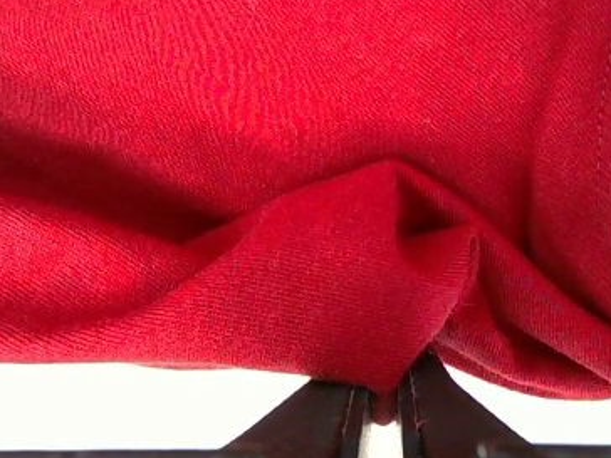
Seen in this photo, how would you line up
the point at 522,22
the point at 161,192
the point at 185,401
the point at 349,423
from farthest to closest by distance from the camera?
the point at 185,401, the point at 161,192, the point at 522,22, the point at 349,423

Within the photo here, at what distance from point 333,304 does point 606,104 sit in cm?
6.0

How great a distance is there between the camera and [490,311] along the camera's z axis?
133 mm

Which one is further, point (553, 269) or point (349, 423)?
point (553, 269)

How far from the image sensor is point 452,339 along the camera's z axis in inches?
5.16

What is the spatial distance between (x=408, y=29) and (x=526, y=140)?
1.20 inches

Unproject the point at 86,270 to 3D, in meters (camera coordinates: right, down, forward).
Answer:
(-0.042, 0.008, 0.135)

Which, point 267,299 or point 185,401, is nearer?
point 267,299

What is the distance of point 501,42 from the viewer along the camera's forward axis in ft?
0.39

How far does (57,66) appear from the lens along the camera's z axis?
0.13m

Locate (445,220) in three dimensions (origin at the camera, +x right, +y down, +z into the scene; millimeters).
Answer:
(28, -2, 129)

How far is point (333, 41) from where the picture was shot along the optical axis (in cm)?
12.2

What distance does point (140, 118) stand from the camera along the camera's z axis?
0.13 m

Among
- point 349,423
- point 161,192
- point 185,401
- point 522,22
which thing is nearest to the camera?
point 349,423

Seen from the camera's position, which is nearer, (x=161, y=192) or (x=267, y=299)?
(x=267, y=299)

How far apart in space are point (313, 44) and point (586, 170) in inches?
2.19

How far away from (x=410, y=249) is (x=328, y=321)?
0.02m

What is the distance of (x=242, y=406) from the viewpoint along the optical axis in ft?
0.60

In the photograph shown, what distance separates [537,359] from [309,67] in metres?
0.08

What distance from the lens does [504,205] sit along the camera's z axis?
129 millimetres

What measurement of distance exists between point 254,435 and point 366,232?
45 millimetres

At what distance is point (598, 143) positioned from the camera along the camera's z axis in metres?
0.12

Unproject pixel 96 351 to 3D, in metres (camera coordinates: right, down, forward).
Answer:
(-0.040, 0.024, 0.134)
